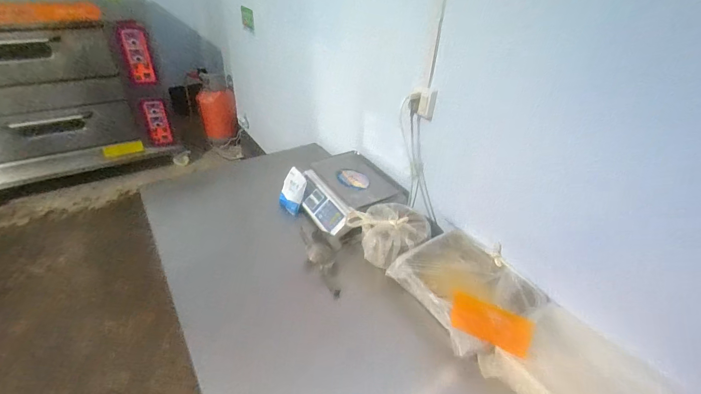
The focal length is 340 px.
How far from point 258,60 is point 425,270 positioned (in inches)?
75.20

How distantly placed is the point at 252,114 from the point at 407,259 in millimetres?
1946

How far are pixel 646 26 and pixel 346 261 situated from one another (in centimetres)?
86.8

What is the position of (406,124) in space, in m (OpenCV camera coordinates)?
(0.178, -0.231, 1.085)

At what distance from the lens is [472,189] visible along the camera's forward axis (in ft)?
3.50

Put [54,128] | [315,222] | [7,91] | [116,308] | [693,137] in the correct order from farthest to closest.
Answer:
[54,128] → [7,91] → [116,308] → [315,222] → [693,137]

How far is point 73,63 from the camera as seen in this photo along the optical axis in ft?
6.91

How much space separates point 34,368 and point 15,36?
69.82 inches

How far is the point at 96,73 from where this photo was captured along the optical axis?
217.5 cm

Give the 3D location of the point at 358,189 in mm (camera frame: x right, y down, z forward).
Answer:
(30, -27, 1203)

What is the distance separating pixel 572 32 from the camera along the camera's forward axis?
30.54 inches

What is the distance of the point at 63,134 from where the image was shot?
2.26 meters

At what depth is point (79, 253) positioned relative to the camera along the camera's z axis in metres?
1.99

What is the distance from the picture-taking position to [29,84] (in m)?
2.06

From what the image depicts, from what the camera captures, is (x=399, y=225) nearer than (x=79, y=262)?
Yes

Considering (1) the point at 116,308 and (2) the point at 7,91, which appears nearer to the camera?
(1) the point at 116,308

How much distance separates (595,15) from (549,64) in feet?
0.46

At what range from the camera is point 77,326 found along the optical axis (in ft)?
5.62

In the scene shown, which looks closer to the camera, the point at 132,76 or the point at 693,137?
the point at 693,137

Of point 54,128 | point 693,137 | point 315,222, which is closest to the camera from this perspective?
point 693,137

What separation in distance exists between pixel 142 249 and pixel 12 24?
52.99 inches

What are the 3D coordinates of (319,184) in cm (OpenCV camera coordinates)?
(-11.3, -4.5, 123.3)

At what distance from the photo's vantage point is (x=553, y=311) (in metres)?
0.86
